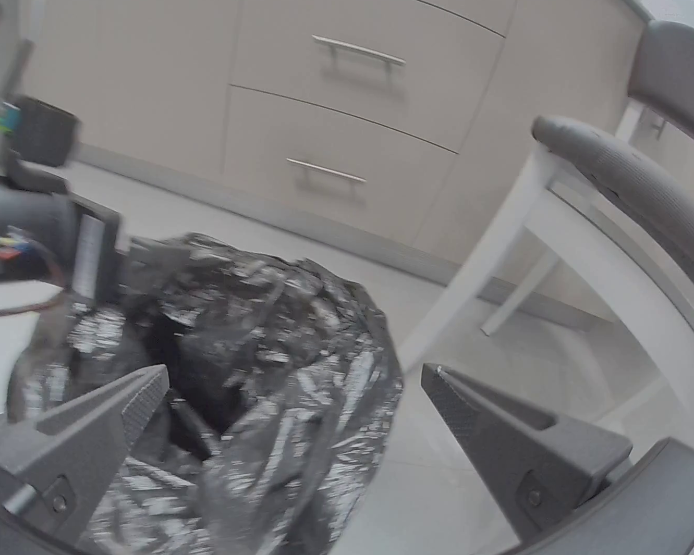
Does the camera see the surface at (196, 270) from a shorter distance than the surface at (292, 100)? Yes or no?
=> yes
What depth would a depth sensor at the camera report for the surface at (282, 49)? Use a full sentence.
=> The distance from the camera to the surface at (282, 49) is 35.0 cm.
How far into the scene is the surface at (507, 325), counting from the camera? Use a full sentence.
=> The distance between the lens and the surface at (507, 325) is 71.2 cm.
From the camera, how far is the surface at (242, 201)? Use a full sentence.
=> The distance from the camera to the surface at (242, 201) is 62.4 cm.
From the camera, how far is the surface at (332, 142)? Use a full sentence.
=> The surface at (332, 142) has a depth from the camera of 46.4 cm.
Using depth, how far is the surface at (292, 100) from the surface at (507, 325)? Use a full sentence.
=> From the surface at (292, 100) to the surface at (507, 325) it is 75.8 cm.
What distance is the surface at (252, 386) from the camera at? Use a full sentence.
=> The surface at (252, 386) is at a depth of 19.8 cm.
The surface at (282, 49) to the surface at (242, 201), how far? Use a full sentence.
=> Between the surface at (282, 49) and the surface at (242, 201), the distance is 37.6 cm.
